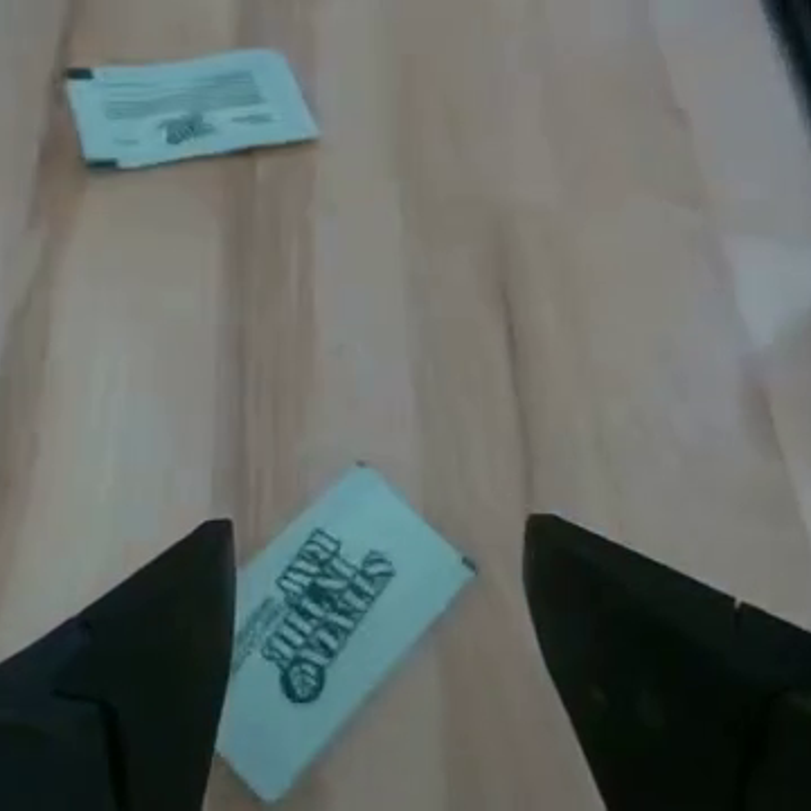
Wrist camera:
Could you tell me how long the paper at (174, 111) is in the real world?
=> 0.06 m
